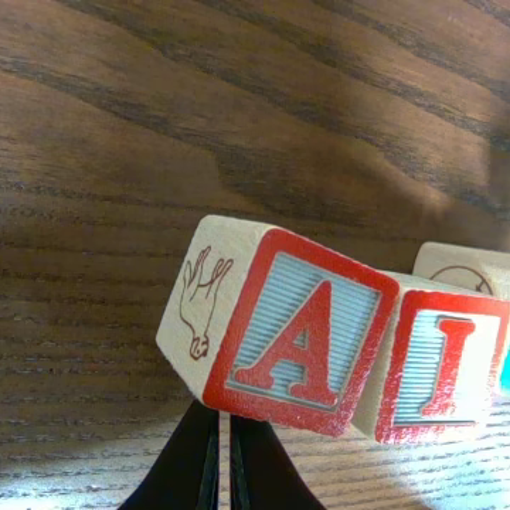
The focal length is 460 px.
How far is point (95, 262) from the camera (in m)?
0.091
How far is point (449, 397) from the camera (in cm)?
8.9
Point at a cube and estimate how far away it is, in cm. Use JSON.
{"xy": [424, 404], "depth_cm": 8.7}
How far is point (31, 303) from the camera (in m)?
0.087
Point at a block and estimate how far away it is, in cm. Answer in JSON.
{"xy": [276, 316], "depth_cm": 7.2}
